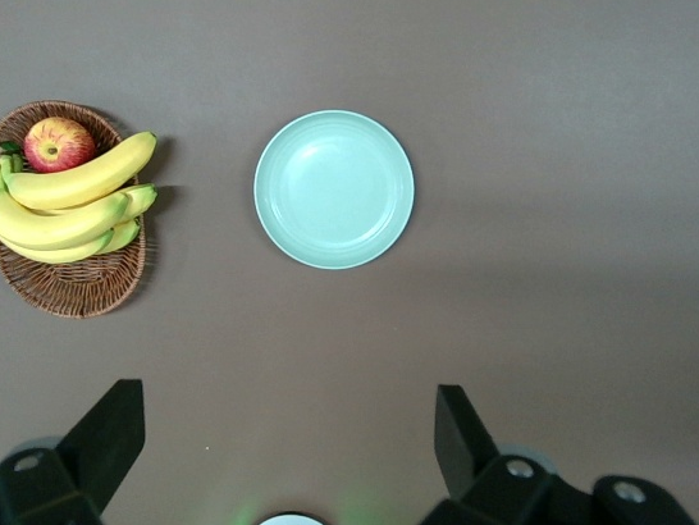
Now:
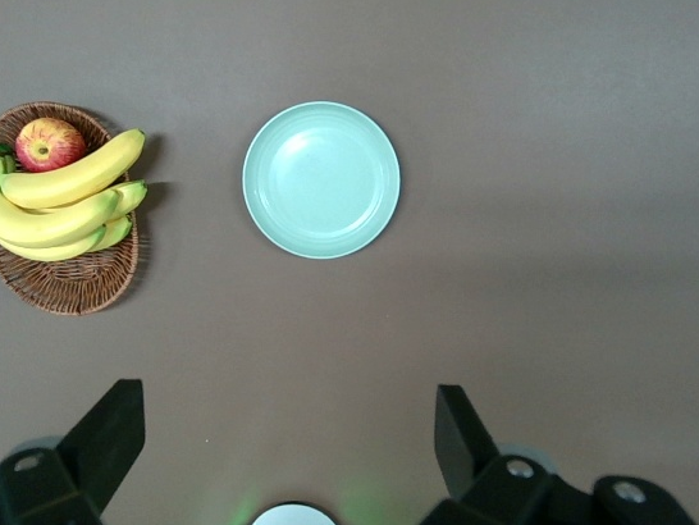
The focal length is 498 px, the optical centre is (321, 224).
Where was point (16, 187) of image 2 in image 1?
[23, 187]
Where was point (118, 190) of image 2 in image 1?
[127, 193]
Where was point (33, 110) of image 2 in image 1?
[43, 109]
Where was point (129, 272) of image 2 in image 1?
[135, 276]
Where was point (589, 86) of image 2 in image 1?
[607, 103]
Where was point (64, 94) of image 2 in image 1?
[74, 93]
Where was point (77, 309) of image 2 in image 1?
[80, 311]
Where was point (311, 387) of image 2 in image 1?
[315, 397]
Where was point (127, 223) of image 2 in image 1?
[135, 227]
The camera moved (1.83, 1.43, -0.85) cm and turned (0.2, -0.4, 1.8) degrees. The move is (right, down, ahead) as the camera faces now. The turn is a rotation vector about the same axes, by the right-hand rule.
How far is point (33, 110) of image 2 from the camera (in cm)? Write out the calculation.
Match in image 1: (43, 109)
Lens distortion: small
Corrected for the turn = (43, 109) rotated by (-0.2, 0.4, -1.8) degrees = (44, 120)
Shift in x = 44 - 33 = 11 px
Pixels from centre = 44 - 321 = -277 px
Depth = (focal length × move right - pixels from centre × move ahead) / shift = (498 × 1.83 - (-277) × (-0.85)) / 11 = (911.34 - 235.45) / 11 = 675.89 / 11 = 61.4 cm
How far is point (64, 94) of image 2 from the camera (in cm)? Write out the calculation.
Match in image 1: (74, 93)
Lens distortion: small
Corrected for the turn = (74, 93) rotated by (-0.2, 0.4, -1.8) degrees = (75, 103)
Shift in x = 75 - 64 = 11 px
Pixels from centre = 75 - 321 = -246 px
Depth = (focal length × move right - pixels from centre × move ahead) / shift = (498 × 1.83 - (-246) × (-0.85)) / 11 = (911.34 - 209.1) / 11 = 702.24 / 11 = 63.8 cm
